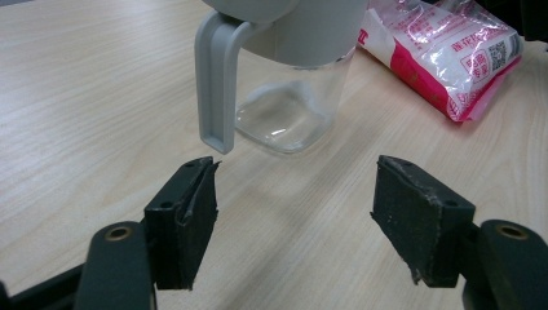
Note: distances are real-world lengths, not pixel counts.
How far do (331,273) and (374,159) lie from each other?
92 millimetres

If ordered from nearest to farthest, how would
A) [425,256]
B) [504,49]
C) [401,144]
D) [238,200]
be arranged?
[425,256] → [238,200] → [401,144] → [504,49]

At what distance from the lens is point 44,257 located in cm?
13.4

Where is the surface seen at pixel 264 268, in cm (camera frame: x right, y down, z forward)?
(-0.5, 5.6, 14.0)

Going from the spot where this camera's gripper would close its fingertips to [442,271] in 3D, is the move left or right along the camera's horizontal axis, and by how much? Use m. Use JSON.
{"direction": "right", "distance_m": 0.034}

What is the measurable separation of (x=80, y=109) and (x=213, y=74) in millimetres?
145

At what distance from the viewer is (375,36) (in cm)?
29.5

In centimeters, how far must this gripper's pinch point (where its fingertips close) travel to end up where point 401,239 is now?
4.5

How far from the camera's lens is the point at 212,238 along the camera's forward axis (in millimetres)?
149

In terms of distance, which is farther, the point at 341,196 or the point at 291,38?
the point at 341,196

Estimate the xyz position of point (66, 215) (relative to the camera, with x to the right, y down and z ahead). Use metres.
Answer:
(-0.113, 0.033, 0.151)

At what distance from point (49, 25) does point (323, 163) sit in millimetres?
341

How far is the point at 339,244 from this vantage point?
0.152 metres

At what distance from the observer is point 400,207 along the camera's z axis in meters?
0.085

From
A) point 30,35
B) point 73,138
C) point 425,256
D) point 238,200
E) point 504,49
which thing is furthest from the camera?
point 30,35

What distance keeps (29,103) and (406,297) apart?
284mm

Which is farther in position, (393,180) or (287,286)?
(287,286)

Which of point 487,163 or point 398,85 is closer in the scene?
point 487,163

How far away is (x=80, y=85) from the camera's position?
0.234 meters

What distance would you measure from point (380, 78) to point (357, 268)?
205mm

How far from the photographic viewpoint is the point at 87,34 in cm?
30.1

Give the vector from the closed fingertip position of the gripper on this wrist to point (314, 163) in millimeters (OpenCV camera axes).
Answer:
(18, -2, 79)

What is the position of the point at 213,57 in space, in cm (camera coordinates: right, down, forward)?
(-2.8, -4.5, 12.8)

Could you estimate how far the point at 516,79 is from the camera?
306 millimetres

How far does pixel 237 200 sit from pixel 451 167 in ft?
0.507

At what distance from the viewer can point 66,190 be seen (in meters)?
0.162

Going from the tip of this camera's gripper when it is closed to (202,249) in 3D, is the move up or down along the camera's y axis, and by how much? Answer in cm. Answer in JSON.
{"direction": "down", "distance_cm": 2.1}
